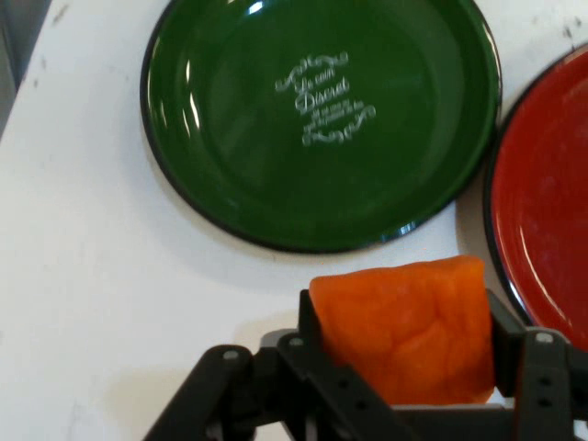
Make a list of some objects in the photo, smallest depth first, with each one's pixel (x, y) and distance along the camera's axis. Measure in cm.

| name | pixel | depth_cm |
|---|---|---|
| red plate | [537, 196] | 34.2 |
| green plate | [292, 125] | 37.3 |

